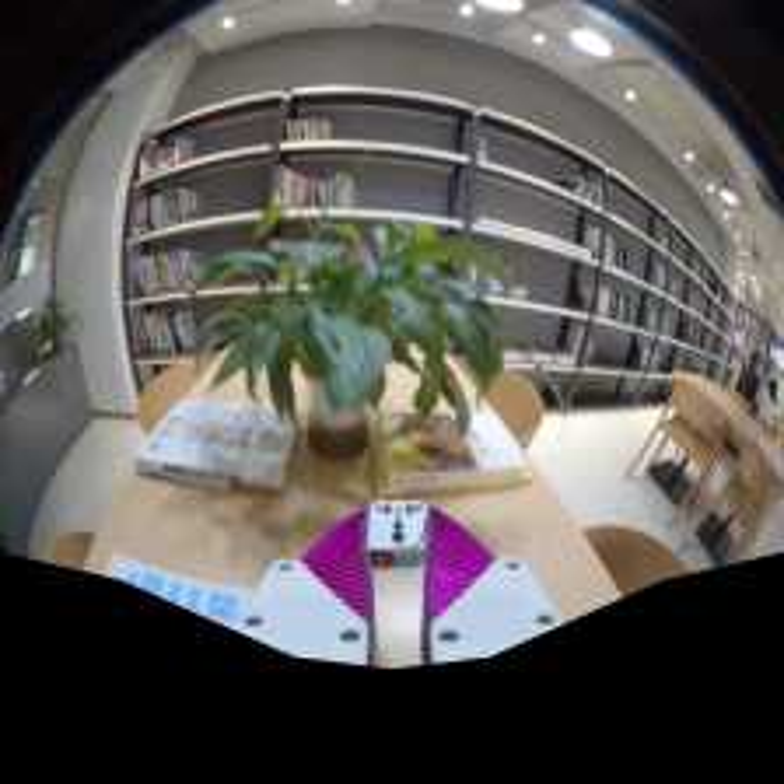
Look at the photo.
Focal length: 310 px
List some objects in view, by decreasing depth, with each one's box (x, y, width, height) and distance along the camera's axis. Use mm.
- book: [581, 224, 21, 35]; 1651 mm
- book: [175, 312, 25, 38]; 1611 mm
- wooden chair: [458, 357, 88, 91]; 823 mm
- wooden chair: [136, 364, 60, 70]; 693 mm
- book: [371, 410, 157, 84]; 417 mm
- book: [136, 399, 162, 91]; 390 mm

